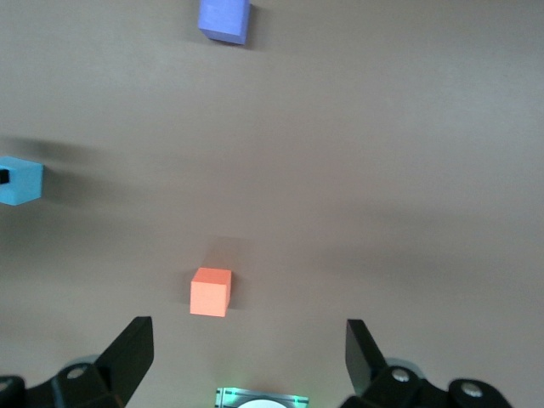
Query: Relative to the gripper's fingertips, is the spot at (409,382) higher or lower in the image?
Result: Lower
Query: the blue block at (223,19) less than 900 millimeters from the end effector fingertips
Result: Yes
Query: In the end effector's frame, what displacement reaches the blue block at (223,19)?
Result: Left 56 millimeters, up 283 millimeters, forward 325 millimeters
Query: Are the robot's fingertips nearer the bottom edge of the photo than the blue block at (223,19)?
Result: Yes
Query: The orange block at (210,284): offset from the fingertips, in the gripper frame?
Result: Left 94 millimeters, down 119 millimeters, forward 382 millimeters
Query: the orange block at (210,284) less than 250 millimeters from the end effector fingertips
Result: No
